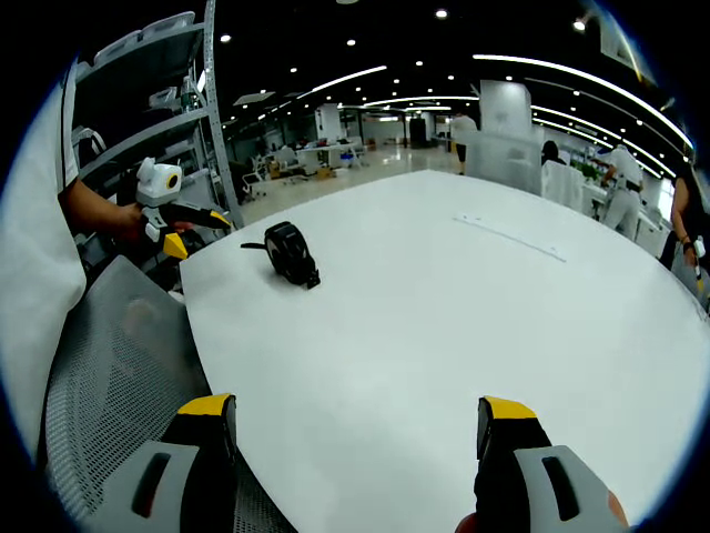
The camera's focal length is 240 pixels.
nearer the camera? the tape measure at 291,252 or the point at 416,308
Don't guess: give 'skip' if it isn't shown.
The point at 416,308 is nearer the lens.

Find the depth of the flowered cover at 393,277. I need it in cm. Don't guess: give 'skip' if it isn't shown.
skip

